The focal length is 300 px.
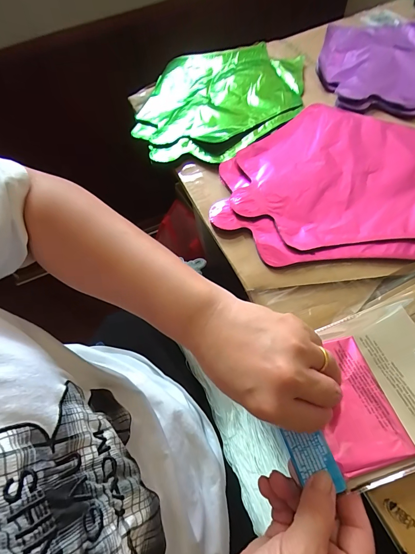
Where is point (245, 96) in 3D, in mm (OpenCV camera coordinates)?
(60, -284, 471)

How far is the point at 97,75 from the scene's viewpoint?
0.413 meters

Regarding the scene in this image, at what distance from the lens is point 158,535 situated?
230mm

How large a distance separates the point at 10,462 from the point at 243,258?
24.6 cm

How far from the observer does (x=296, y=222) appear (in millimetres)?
331

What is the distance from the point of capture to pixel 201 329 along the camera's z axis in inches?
8.42

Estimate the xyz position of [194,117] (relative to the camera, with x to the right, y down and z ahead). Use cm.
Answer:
(-2.0, -24.2, 45.4)

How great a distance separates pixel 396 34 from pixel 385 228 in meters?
0.449

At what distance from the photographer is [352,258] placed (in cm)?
31.0

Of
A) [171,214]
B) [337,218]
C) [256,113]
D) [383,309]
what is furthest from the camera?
[171,214]

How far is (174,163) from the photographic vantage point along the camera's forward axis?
40.5cm

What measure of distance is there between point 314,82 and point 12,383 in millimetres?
554

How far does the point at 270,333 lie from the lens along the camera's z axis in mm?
202

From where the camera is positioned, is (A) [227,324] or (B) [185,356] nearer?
(A) [227,324]

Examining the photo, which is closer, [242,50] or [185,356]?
[185,356]

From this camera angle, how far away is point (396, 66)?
478 millimetres

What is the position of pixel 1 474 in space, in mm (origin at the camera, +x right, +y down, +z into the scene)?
(-99, 95, 144)

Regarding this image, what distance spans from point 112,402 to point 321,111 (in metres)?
0.459

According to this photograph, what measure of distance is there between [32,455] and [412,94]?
604 millimetres

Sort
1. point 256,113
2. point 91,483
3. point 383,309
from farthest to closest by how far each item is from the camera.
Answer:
point 256,113, point 383,309, point 91,483

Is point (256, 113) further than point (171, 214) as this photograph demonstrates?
No

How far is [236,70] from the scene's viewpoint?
20.35 inches

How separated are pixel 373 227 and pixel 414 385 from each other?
161 millimetres
